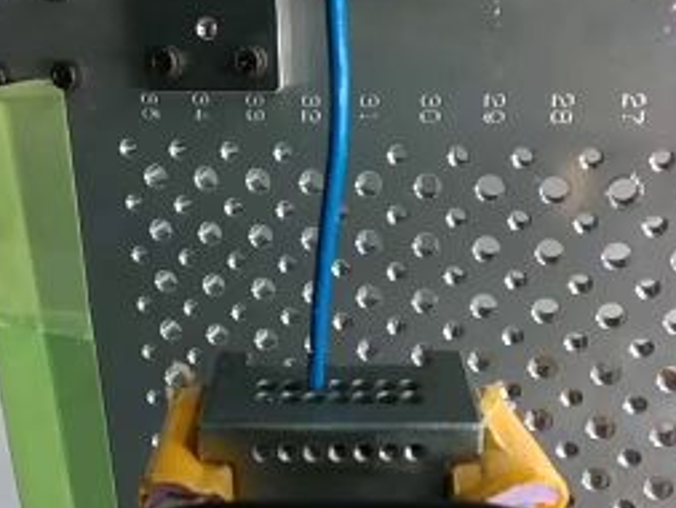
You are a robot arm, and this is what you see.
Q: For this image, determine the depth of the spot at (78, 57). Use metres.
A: From the viewpoint of this photo, the spot at (78, 57) is 0.290 m away.
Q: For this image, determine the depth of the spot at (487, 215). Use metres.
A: The distance from the camera to the spot at (487, 215) is 0.263 m.
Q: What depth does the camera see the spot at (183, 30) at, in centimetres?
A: The spot at (183, 30) is at a depth of 27.2 cm.
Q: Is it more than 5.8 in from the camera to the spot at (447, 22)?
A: yes
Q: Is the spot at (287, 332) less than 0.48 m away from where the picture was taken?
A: yes
